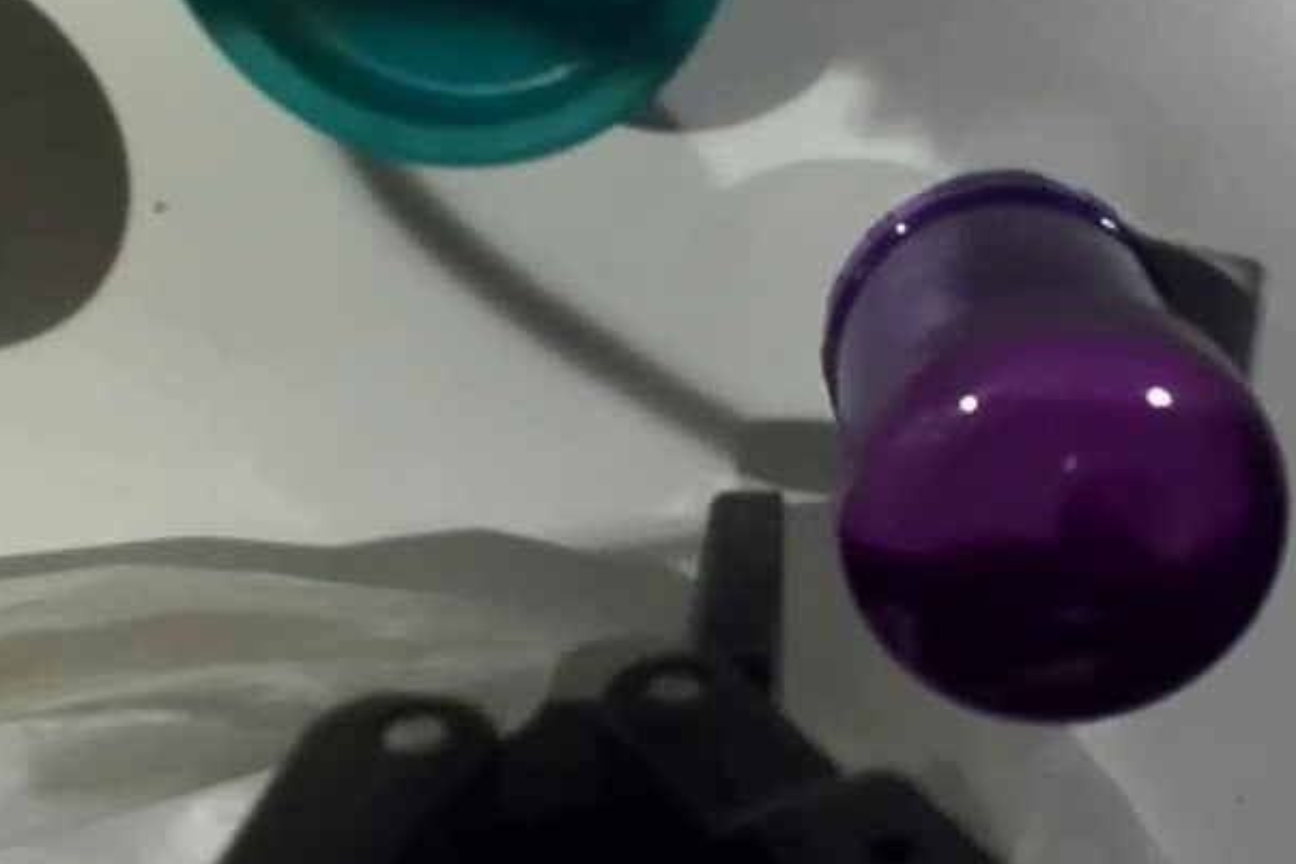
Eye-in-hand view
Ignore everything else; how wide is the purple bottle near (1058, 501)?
4.1 centimetres
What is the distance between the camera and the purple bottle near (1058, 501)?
14.9 centimetres
